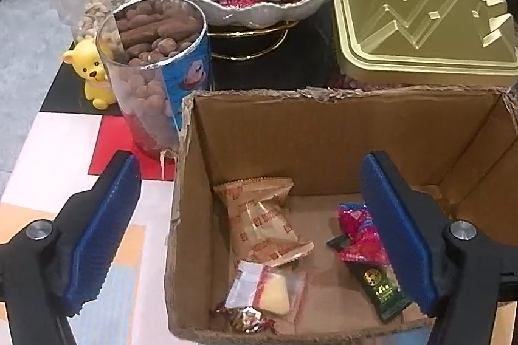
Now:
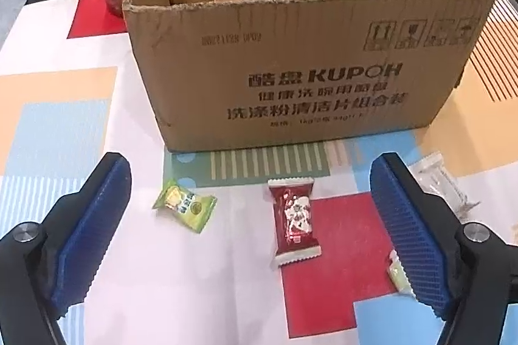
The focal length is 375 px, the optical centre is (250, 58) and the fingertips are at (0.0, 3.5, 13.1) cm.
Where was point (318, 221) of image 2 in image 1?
out of view
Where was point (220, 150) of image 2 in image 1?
[256, 343]
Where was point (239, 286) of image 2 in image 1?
out of view
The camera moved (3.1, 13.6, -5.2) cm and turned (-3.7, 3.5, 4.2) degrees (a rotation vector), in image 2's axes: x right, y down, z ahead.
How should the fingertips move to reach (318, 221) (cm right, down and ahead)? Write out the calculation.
In image 1: out of view, so can't triangulate
Depth by eye ~ 25.8 cm
Right of the camera ~ 5.1 cm
Down from the camera ~ 12.1 cm
Offset = (right, down, depth) - fingertips = (5.1, 12.1, 25.8) - (0.0, 3.5, 13.1) = (5.1, 8.6, 12.7) cm
If I closed now, would that point be between the fingertips? no
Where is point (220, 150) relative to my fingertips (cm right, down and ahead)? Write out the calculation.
In image 1: (256, 343)
Lens distortion: too large to triangulate
Depth by eye ~ 29.5 cm
Right of the camera ~ -2.4 cm
Down from the camera ~ 7.4 cm
Offset = (right, down, depth) - fingertips = (-2.4, 7.4, 29.5) - (0.0, 3.5, 13.1) = (-2.4, 3.9, 16.4) cm
If I closed now, would that point be between the fingertips? no
